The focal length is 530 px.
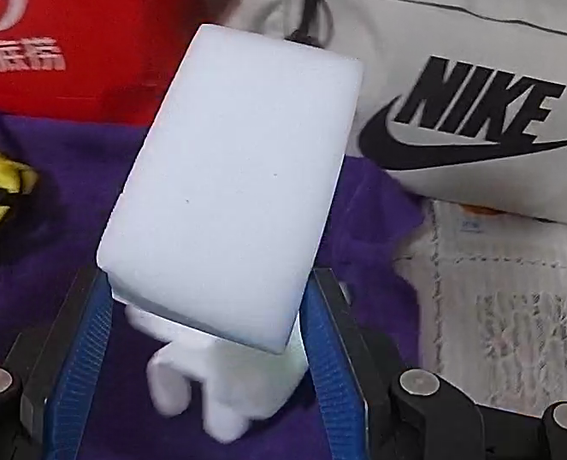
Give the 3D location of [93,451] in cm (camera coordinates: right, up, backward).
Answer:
(-8.3, -10.6, -21.8)

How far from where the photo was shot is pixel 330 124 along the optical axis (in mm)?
126

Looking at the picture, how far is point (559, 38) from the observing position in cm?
24.9

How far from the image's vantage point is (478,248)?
0.310 metres

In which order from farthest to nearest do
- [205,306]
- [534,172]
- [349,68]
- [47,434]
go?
[534,172] > [349,68] > [205,306] > [47,434]

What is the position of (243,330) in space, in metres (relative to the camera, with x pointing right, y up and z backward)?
(-0.008, -0.022, -0.112)

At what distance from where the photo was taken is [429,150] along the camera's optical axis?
29.6 cm

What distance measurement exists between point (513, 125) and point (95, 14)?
0.841ft

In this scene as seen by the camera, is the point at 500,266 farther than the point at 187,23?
No

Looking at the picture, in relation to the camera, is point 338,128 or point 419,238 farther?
point 419,238

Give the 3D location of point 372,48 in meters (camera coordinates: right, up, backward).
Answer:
(0.051, 0.099, -0.278)

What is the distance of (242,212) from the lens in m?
0.115

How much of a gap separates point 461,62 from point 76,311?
0.799ft

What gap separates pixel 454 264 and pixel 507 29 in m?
0.137

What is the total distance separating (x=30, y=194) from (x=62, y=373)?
315 mm

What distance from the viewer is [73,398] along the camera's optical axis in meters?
0.079

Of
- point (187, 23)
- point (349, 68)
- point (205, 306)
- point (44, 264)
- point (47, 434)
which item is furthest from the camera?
point (187, 23)

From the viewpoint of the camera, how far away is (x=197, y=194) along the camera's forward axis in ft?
0.384

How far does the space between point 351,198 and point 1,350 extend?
0.224 metres

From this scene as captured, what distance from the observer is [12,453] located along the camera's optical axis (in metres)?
0.063

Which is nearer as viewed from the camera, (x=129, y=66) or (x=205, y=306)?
(x=205, y=306)

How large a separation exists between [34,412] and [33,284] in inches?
10.58

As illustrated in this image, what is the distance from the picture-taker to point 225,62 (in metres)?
0.135
